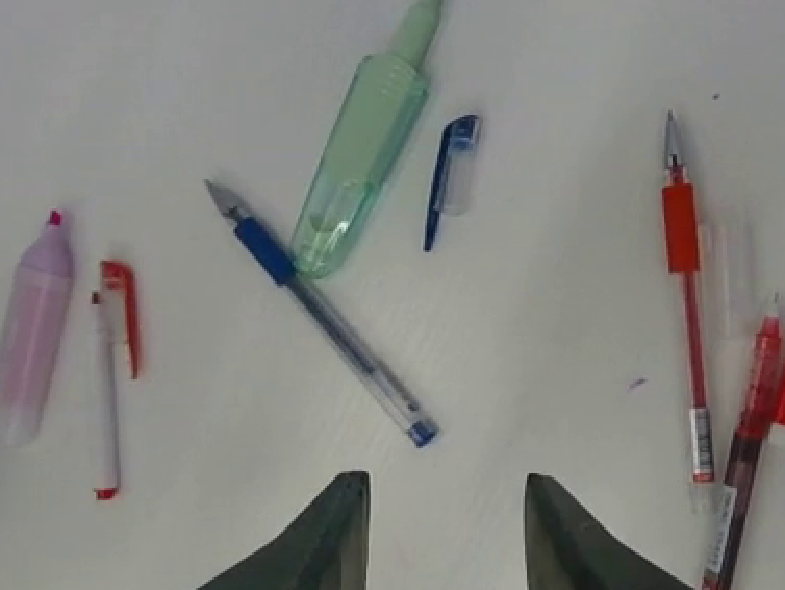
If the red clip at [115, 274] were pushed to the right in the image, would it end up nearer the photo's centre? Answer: Yes
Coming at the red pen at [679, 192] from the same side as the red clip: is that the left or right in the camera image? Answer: Left
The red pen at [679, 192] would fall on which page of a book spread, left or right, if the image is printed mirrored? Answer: Left
